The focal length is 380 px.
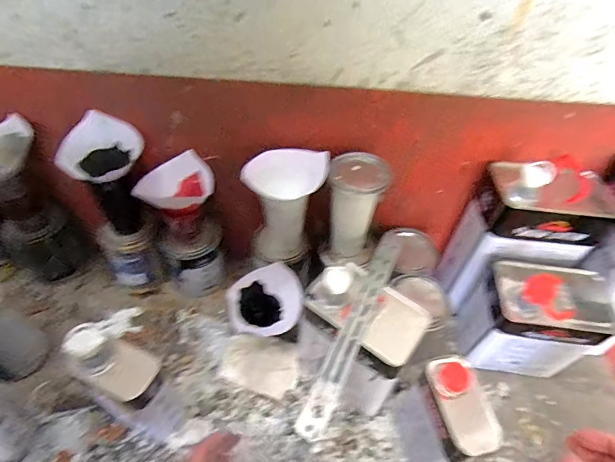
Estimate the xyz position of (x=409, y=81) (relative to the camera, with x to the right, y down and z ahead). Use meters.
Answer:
(0.140, -0.205, 0.529)

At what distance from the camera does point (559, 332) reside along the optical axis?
1.840ft

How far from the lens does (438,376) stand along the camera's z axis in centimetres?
49.4

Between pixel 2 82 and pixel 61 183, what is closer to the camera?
pixel 2 82

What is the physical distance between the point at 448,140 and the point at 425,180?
0.084m

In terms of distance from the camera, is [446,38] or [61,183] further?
[61,183]

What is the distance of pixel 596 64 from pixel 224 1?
1.582 feet

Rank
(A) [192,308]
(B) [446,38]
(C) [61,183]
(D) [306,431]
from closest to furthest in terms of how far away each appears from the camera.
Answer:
(D) [306,431]
(B) [446,38]
(C) [61,183]
(A) [192,308]

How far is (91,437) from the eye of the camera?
0.574 metres

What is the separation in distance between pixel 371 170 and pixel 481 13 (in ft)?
0.786

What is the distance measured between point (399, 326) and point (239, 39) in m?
0.432

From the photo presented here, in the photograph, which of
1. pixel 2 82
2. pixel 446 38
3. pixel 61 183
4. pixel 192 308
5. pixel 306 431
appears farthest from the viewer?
pixel 192 308

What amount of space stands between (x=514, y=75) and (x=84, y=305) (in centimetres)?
80.9

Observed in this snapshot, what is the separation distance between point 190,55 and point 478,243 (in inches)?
20.23

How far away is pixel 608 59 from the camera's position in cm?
49.6

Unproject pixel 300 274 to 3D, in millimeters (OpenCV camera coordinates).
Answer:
(-13, 78, 697)

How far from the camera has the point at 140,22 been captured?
1.557 feet

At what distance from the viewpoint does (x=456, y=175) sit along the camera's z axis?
65.8 cm

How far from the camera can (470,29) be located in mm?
481

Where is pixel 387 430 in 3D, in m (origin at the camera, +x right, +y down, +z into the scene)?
(0.128, 0.317, 0.613)

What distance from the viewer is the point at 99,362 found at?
1.543ft

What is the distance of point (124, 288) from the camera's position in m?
0.726

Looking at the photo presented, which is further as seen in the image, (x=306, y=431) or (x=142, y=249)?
(x=142, y=249)
